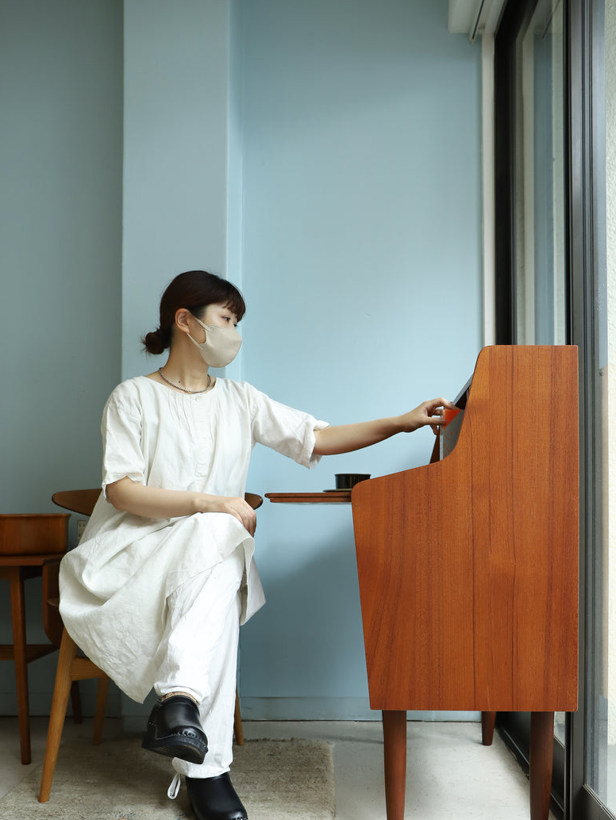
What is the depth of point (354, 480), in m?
1.770
